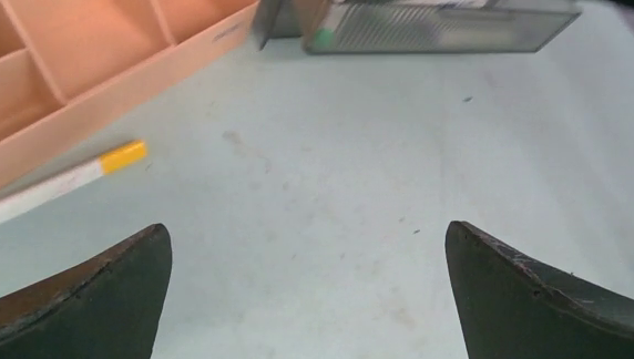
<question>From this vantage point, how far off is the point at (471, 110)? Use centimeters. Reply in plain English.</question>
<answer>The camera depth at the point at (471, 110) is 44.9 centimetres.</answer>
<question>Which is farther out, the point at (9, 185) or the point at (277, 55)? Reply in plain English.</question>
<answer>Between the point at (9, 185) and the point at (277, 55), the one lying at greater depth is the point at (277, 55).</answer>
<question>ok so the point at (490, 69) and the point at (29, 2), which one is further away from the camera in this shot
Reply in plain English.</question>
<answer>Comparing the point at (29, 2) and the point at (490, 69), the more distant object is the point at (490, 69).</answer>
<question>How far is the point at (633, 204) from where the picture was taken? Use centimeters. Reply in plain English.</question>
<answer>The camera sees the point at (633, 204) at a depth of 47.4 centimetres.</answer>
